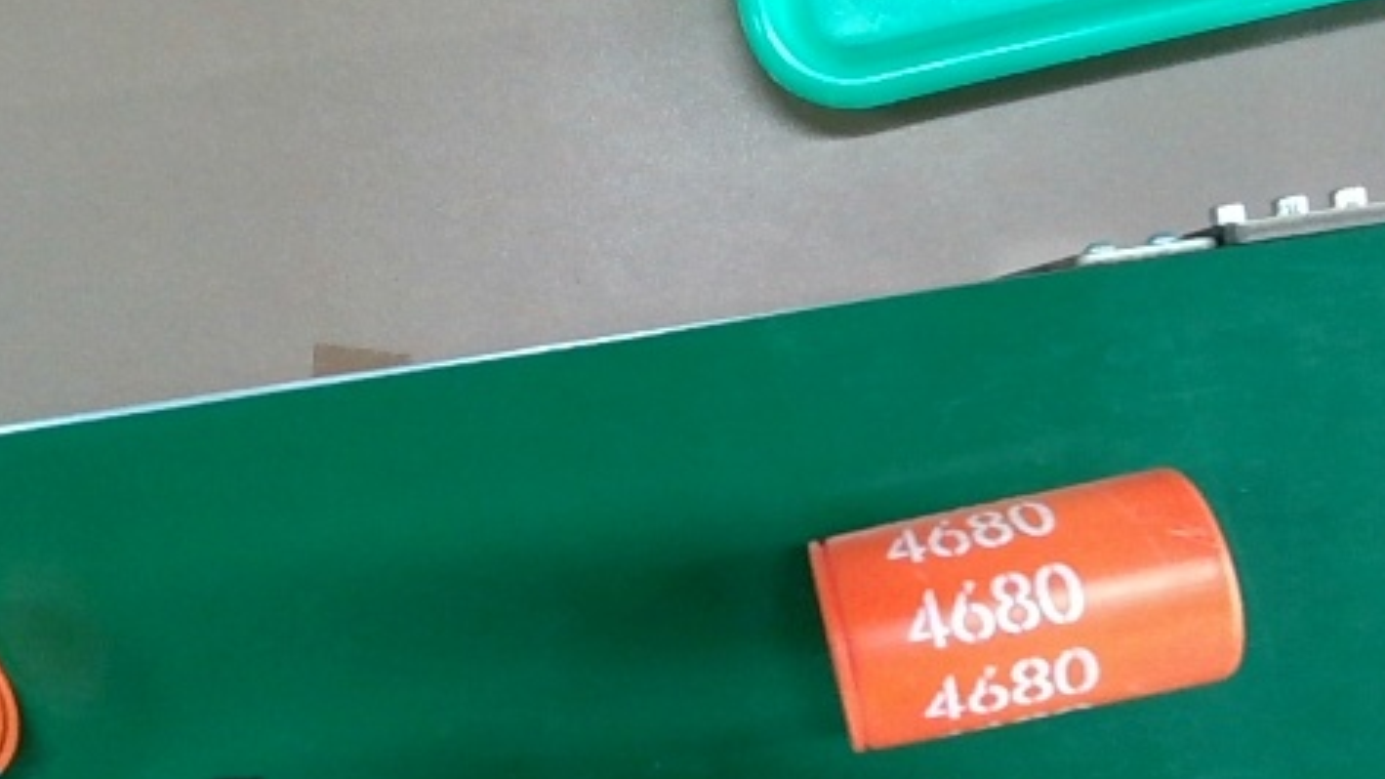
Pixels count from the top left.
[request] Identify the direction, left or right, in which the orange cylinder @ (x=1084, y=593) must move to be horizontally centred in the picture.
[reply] left
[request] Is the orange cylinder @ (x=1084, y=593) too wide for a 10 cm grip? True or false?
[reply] false
